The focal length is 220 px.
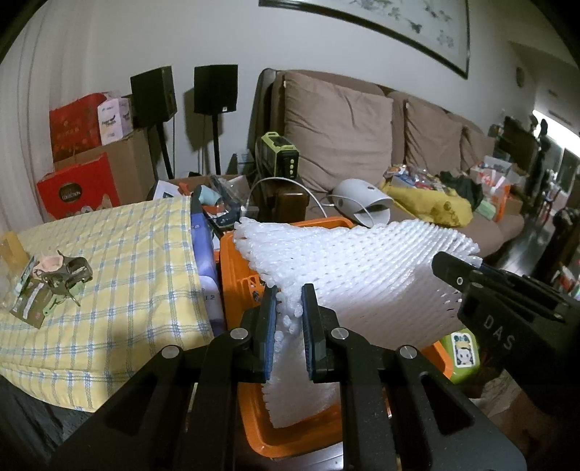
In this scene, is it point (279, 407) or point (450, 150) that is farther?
point (450, 150)

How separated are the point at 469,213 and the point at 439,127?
24.61 inches

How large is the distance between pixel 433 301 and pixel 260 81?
1.14 meters

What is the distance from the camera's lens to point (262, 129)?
3.292 feet

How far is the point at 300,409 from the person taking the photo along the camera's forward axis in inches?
4.12

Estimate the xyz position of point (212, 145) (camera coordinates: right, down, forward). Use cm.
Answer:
(-38.9, -45.2, 104.7)

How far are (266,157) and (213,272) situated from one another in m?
0.37

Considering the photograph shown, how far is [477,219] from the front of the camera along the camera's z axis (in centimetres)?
82.3

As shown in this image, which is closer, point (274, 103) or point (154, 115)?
point (154, 115)

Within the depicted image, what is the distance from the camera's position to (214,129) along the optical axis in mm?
890

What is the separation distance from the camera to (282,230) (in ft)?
0.44

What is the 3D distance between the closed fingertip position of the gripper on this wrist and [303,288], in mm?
23

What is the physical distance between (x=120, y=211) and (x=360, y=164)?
85.5cm

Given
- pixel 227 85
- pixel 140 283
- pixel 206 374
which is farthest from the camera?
pixel 227 85

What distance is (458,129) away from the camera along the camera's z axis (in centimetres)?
103.0

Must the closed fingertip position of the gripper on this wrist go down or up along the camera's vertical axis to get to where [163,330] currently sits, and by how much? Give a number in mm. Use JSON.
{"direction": "down", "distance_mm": 60}

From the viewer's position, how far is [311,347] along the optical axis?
0.233 ft

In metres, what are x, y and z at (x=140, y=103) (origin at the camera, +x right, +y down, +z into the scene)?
(-0.541, -0.477, 0.584)

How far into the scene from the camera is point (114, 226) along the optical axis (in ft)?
1.04

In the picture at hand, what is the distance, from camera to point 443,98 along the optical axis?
1.14 meters

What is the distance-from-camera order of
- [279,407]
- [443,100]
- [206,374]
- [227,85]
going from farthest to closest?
1. [443,100]
2. [227,85]
3. [279,407]
4. [206,374]

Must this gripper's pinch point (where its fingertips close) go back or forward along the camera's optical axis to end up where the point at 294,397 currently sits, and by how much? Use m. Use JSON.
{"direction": "back", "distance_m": 0.024}

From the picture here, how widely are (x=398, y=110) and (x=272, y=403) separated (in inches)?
49.87

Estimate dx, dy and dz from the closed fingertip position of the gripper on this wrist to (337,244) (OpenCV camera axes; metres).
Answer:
(0.032, -0.028, 0.011)

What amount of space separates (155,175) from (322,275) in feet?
3.52

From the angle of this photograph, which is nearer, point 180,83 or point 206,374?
point 206,374

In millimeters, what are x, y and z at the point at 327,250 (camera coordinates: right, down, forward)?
(24, 10, 135)
